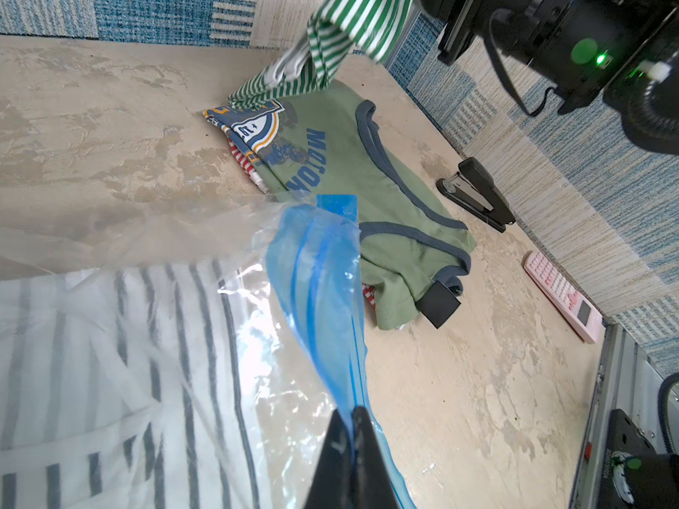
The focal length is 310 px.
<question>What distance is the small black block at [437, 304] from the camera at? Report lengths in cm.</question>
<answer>33.6 cm</answer>
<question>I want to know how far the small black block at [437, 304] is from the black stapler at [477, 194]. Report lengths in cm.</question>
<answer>26.2 cm</answer>
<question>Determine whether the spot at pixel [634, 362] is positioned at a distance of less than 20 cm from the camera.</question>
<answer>no</answer>
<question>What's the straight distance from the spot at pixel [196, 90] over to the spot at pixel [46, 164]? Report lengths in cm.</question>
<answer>18.5 cm</answer>
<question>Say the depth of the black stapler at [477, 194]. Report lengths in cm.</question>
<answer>51.2 cm</answer>
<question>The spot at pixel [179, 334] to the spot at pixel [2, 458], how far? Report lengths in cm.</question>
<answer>9.5 cm</answer>
